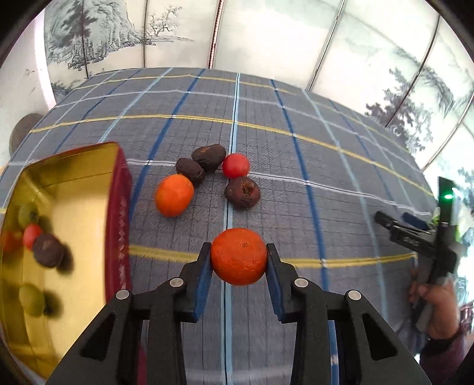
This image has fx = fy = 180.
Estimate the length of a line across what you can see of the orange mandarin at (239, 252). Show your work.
Real size ≈ 3.6 cm
Edges: (239, 227), (239, 286)
Apparent size = 286 - 227 = 59 px
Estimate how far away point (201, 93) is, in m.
0.328
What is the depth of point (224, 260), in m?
0.098
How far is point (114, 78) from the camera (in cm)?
35.7
